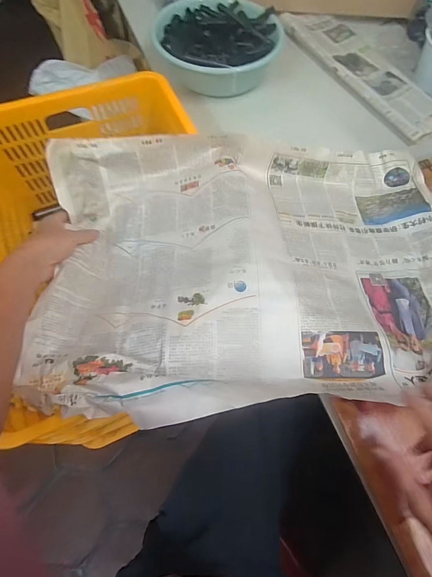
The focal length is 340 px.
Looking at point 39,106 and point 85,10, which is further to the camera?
point 85,10

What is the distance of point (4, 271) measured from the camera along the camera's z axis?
0.438 meters

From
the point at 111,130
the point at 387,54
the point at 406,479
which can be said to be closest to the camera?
the point at 406,479

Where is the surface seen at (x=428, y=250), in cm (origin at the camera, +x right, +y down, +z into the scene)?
(37.8, -6.7, 57.3)

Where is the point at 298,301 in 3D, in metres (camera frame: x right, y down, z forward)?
(0.121, 0.019, 0.478)

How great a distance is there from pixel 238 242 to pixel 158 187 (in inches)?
7.79

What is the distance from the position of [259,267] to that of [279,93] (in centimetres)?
56.2

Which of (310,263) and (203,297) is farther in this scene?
(310,263)

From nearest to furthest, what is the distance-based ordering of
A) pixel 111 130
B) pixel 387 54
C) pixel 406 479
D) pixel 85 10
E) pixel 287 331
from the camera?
1. pixel 406 479
2. pixel 287 331
3. pixel 111 130
4. pixel 387 54
5. pixel 85 10

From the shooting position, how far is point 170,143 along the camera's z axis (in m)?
0.579

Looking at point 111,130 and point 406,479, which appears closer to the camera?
point 406,479

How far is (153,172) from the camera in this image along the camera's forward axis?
2.013 feet

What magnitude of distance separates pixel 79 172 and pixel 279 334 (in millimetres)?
427

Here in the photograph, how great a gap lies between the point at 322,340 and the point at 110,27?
1.601 metres

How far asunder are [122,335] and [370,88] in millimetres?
806

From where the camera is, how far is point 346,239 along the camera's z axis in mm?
586

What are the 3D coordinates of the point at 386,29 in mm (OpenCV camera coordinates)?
(489, -735, 926)

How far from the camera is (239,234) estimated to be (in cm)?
51.6

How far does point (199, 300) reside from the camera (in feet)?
1.555

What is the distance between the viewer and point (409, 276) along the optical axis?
22.05 inches

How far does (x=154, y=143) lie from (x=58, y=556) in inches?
44.29

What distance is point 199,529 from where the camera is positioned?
0.480 m

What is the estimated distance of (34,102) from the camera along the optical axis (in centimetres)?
69.5
